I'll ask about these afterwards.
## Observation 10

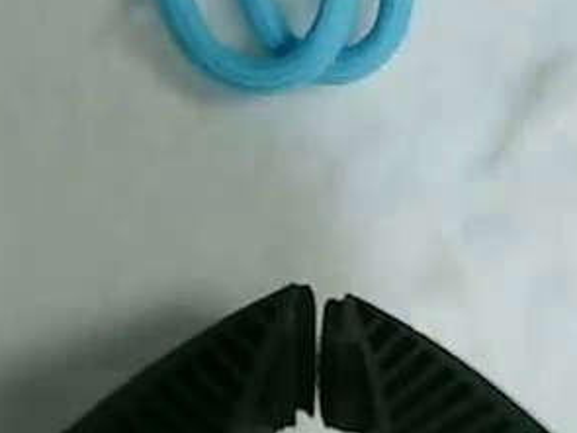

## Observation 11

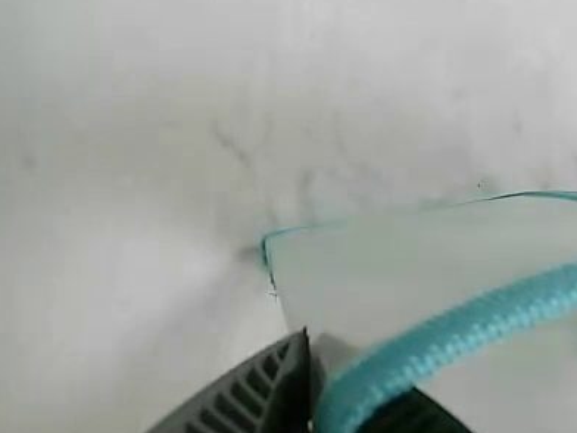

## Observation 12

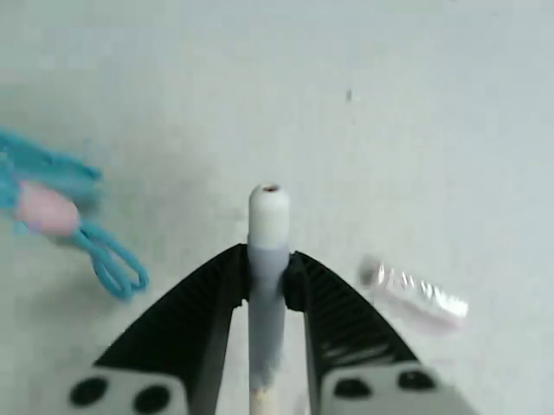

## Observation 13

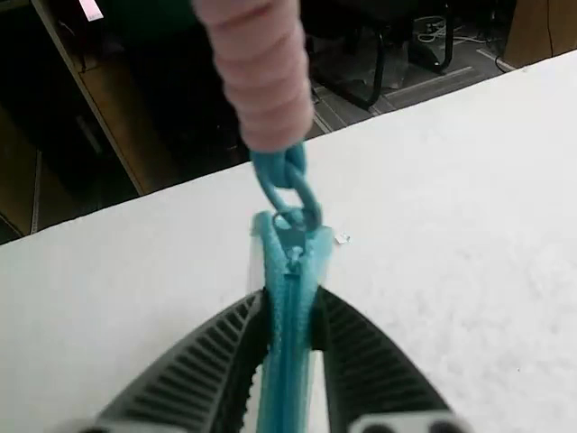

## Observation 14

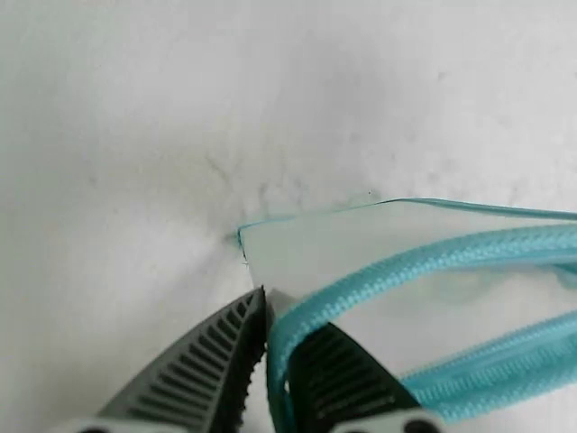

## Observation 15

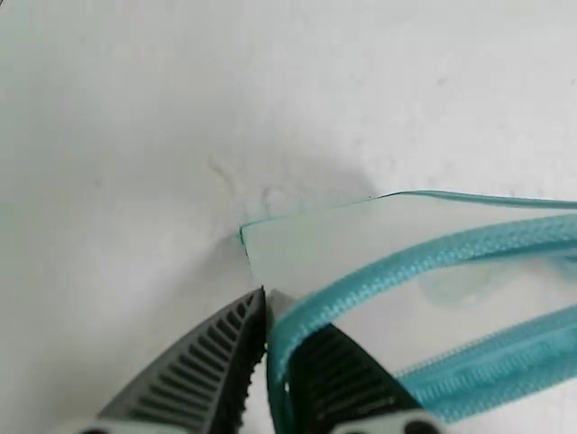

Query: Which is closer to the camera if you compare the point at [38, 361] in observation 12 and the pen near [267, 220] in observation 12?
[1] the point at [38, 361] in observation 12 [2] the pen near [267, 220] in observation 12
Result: [2]
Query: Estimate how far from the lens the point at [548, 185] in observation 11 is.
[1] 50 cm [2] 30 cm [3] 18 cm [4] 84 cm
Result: [2]
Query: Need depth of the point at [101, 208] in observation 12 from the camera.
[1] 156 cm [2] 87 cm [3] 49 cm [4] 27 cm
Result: [4]
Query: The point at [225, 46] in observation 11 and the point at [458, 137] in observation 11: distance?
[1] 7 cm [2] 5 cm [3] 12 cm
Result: [3]
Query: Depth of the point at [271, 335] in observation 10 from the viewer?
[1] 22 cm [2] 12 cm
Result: [2]
